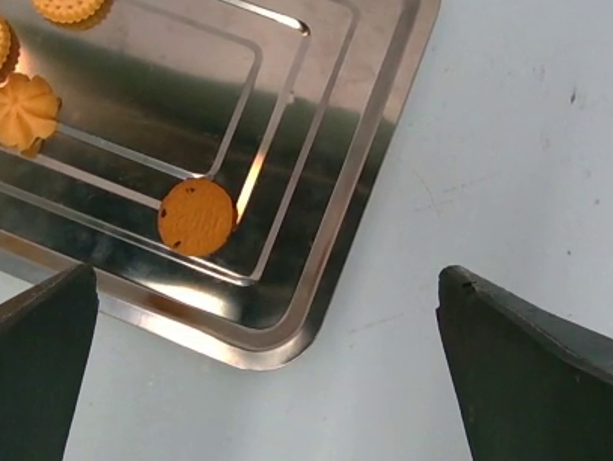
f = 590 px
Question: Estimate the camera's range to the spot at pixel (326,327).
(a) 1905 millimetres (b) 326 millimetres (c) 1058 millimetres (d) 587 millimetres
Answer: b

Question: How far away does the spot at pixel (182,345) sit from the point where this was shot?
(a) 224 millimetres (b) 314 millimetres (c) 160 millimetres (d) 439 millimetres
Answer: b

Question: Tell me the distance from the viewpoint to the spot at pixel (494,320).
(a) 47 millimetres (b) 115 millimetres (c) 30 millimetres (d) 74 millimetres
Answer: b

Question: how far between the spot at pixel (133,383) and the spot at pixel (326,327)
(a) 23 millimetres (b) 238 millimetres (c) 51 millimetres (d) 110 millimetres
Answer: d

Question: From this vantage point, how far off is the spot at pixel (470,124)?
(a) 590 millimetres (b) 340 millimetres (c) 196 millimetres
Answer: b

